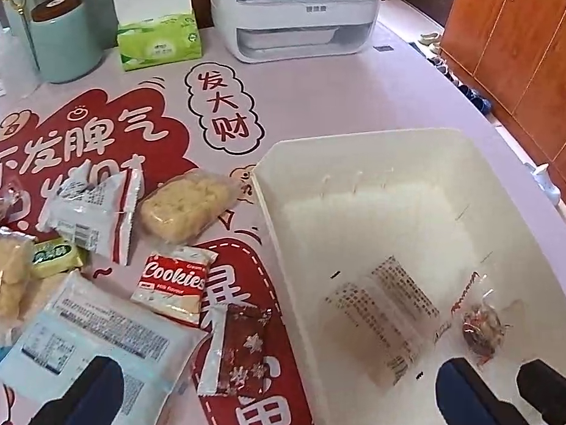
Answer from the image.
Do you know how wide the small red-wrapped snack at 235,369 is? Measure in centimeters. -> approx. 4.5 cm
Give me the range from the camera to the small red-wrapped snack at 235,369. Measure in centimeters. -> approx. 29.5 cm
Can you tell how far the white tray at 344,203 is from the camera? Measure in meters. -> approx. 0.398 m
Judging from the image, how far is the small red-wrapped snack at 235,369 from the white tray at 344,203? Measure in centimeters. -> approx. 20.9 cm
